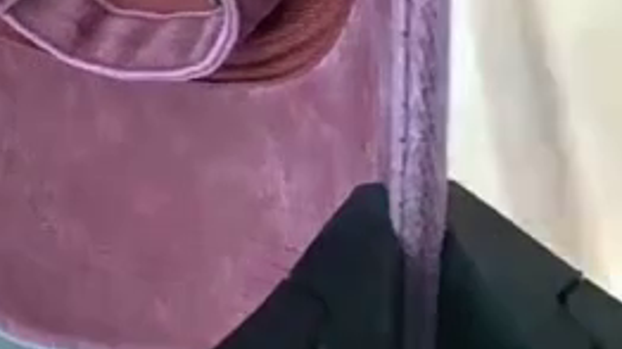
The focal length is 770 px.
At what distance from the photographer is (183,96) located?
0.169 m

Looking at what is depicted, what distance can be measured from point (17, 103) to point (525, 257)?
0.126 metres

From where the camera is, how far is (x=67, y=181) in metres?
0.169

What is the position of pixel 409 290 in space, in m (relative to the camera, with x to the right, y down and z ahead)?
(0.011, 0.013, 0.086)

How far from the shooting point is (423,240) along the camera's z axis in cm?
8.8

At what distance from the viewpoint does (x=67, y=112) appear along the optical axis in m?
0.169

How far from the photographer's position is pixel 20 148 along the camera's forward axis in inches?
6.62

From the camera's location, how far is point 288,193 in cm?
16.4

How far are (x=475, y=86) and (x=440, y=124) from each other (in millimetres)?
184

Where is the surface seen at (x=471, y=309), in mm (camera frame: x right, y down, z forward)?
(16, 13, 76)

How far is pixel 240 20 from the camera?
160mm

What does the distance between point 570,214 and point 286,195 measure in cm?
11.5

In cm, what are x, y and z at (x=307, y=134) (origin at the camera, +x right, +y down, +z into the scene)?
(-0.1, -0.9, 16.0)

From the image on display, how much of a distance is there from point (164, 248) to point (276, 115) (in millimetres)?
38

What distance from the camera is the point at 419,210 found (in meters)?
0.086

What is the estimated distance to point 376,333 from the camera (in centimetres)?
6.5

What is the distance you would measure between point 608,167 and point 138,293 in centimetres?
14.4
